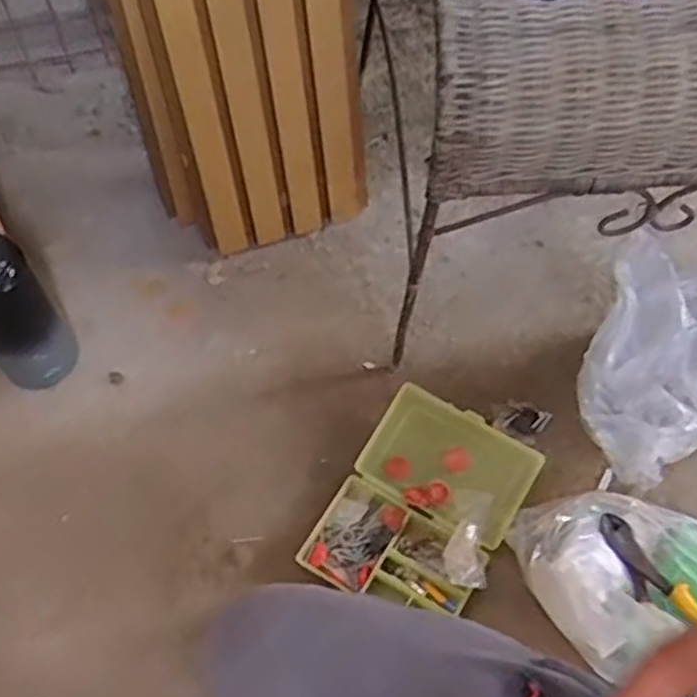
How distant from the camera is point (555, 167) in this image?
619mm

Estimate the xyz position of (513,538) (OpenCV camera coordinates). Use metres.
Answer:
(0.170, 0.196, 0.776)

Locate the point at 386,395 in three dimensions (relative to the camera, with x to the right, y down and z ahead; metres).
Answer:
(0.045, 0.056, 0.893)

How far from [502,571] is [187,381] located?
15.98 inches

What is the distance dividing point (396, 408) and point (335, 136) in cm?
33.9

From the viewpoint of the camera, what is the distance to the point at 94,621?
736mm

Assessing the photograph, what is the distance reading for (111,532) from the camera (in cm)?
78.0

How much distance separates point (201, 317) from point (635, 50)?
54.2 cm

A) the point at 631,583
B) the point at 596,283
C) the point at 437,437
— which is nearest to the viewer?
the point at 631,583

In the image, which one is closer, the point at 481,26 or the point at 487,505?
the point at 481,26

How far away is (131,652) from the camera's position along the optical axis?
72.6cm

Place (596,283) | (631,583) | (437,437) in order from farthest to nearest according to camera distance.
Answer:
(596,283)
(437,437)
(631,583)

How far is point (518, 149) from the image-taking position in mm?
597

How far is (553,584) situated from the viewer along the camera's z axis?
2.363 ft

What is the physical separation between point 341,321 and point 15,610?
19.01 inches

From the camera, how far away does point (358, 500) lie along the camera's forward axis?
2.628 feet

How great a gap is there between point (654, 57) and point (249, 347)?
1.687ft

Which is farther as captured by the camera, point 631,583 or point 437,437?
point 437,437

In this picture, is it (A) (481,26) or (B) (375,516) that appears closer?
(A) (481,26)

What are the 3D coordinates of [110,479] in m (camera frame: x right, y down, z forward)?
(-0.261, 0.144, 0.814)

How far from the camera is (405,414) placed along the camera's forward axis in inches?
32.83

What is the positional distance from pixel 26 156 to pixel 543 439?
2.528ft

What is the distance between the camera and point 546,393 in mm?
877
